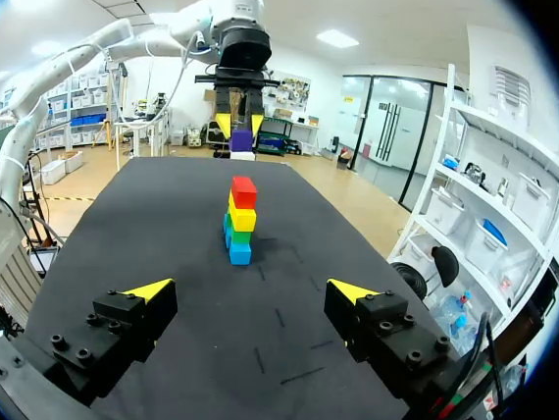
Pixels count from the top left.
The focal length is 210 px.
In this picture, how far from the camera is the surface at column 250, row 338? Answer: 0.22 metres
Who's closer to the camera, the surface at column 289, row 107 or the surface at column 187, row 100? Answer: the surface at column 187, row 100
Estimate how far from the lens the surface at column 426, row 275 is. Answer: 1.19 metres
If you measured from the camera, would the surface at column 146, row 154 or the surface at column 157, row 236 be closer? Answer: the surface at column 157, row 236
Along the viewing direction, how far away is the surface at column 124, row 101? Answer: 2.79 metres
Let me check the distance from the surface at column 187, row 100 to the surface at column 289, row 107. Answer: 2.21 metres
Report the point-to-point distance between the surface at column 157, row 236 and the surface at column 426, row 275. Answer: 1.62 metres
